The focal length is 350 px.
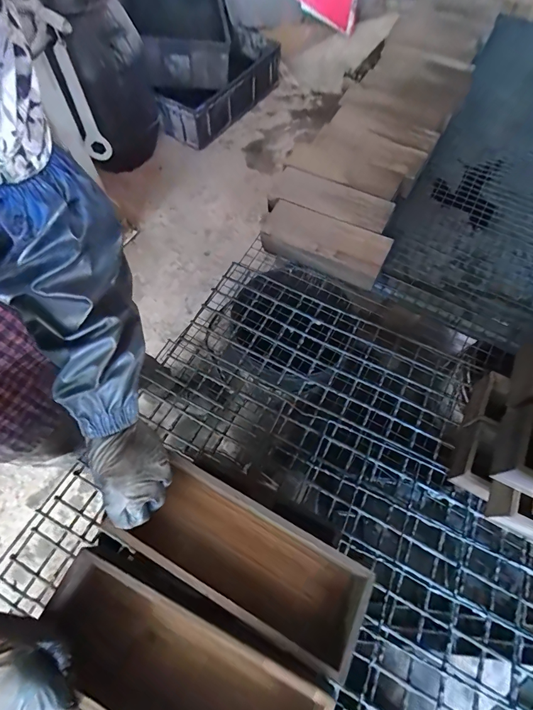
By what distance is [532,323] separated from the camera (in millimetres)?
763

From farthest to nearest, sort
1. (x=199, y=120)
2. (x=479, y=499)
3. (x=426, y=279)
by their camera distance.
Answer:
(x=199, y=120), (x=426, y=279), (x=479, y=499)

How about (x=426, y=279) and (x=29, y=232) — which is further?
(x=426, y=279)

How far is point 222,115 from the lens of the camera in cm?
154.1

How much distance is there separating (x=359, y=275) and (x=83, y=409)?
2.011 feet

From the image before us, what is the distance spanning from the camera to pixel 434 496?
60.4 cm

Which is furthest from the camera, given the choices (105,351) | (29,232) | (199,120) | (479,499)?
(199,120)

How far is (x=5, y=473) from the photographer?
3.244 ft

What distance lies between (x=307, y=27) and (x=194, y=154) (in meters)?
1.243

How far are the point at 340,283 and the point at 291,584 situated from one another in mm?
602

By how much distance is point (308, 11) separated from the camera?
2051 millimetres

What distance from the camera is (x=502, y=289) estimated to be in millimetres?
795

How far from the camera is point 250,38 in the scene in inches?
67.85

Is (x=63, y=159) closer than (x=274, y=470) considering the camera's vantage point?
Yes

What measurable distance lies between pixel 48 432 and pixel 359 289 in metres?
0.672

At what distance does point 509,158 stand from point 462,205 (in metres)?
0.284

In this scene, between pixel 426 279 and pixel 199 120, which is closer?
pixel 426 279

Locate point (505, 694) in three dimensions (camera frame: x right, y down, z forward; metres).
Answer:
(0.327, 0.466, 0.481)

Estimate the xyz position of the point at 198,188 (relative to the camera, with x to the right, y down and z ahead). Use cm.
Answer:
(-30.6, -75.5, 158.5)

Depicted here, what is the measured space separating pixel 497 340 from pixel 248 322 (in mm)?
533

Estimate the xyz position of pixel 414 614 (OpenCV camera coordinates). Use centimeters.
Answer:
(23.2, 40.7, 54.8)

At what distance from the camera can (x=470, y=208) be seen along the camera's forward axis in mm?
919

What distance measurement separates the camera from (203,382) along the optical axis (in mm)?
711
